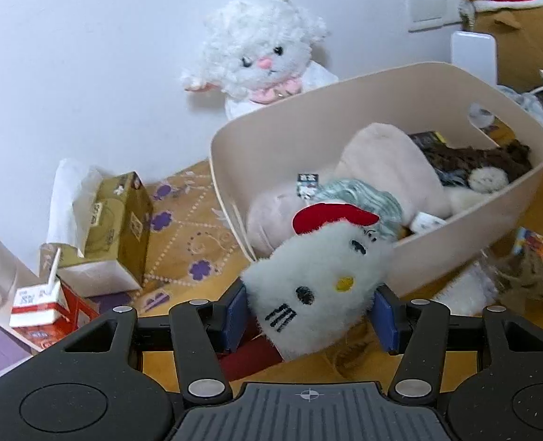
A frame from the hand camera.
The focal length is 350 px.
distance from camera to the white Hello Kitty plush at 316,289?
I'd estimate 13.1 centimeters.
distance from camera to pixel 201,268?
I'd estimate 38.2 centimeters.
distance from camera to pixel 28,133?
I'd estimate 36.1 centimeters.
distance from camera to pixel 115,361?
I'd estimate 6.7 centimeters.
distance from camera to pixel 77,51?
I'd estimate 33.0 centimeters.
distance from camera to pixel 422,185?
I'd estimate 30.0 centimeters.
